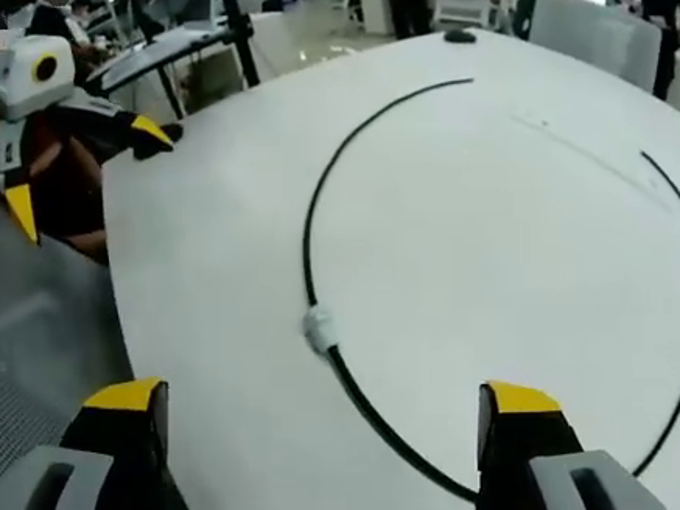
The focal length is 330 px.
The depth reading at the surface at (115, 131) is 23.4 cm.
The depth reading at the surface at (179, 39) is 55.7 cm.
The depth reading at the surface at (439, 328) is 23.1 cm.
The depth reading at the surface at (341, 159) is 38.7 cm.
